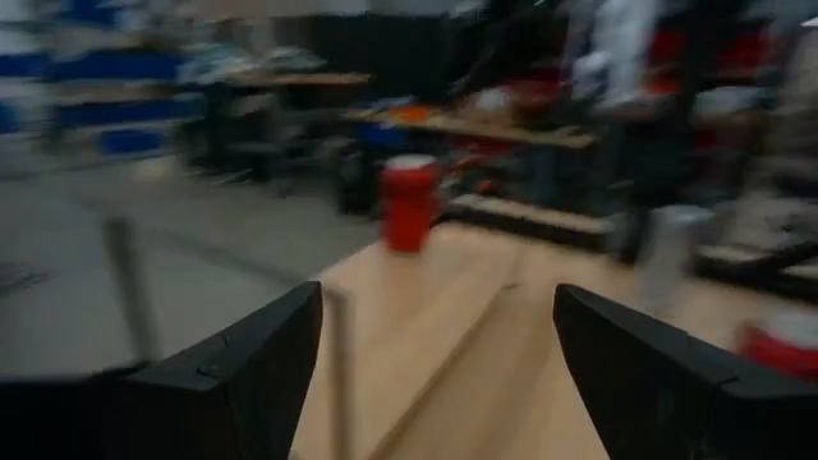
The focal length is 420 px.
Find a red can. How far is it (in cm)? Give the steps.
Position in the image: (408, 202)
Opposite edges: (410, 155), (410, 252)
Apparent span = 252 - 155 = 97 px
True span: about 12.9 cm
Distance from the camera = focal length * true span / apparent span = 420 * 12.9 / 97 = 55.9 cm
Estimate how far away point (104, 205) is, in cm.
320.3
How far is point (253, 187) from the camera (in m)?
3.975
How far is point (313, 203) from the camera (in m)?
3.617
